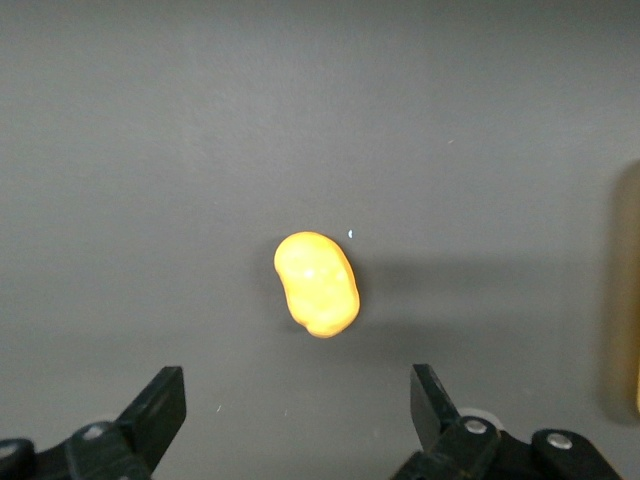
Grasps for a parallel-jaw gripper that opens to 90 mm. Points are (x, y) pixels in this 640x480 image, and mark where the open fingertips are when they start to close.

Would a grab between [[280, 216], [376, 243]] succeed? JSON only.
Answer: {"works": false, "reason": "slips"}

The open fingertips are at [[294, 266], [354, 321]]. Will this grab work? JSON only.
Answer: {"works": false, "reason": "finger_hits_object"}

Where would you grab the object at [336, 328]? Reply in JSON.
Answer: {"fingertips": [[276, 293], [363, 265]]}

